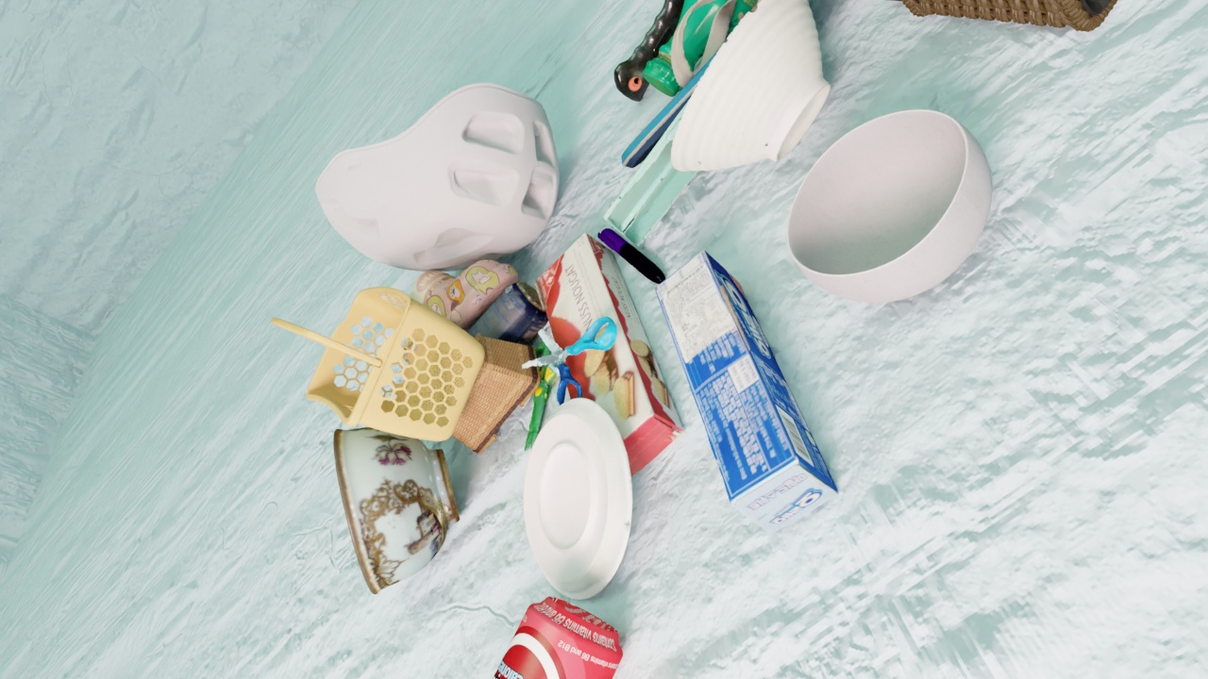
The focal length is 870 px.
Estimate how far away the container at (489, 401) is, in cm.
85.8
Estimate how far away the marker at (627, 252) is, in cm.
83.2
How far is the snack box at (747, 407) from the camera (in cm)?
62.3
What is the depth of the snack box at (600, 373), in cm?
77.6
